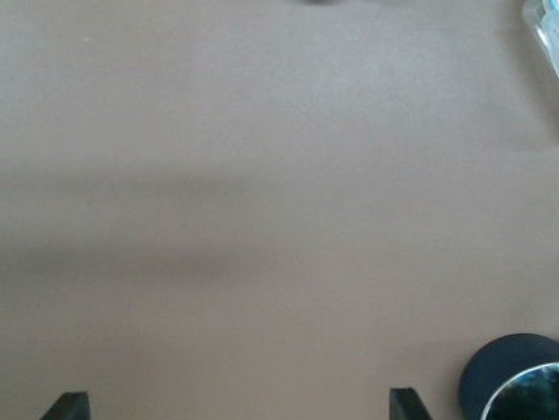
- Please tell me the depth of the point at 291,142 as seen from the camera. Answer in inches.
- It's roughly 23.3in from the lens.
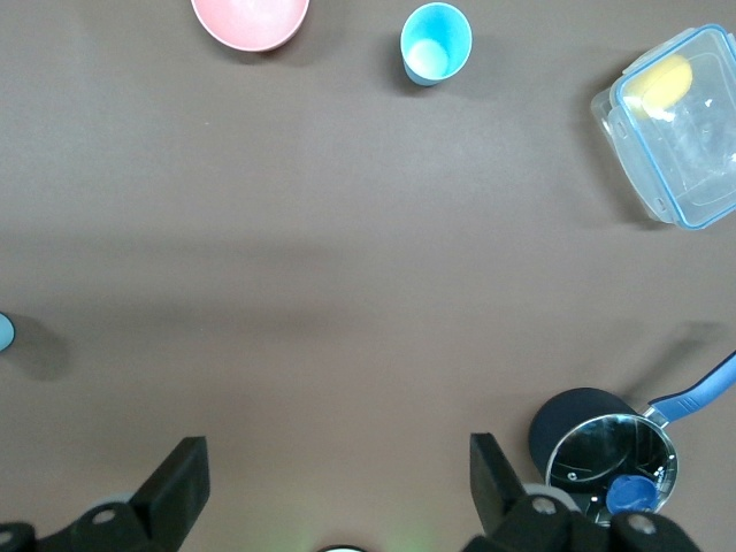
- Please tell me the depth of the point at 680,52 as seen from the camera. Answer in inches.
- It's roughly 19.3in from the lens.
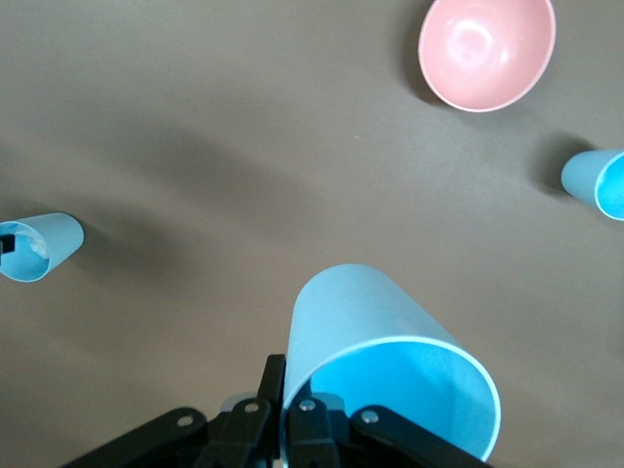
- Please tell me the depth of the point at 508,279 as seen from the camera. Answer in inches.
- It's roughly 20.3in from the lens.
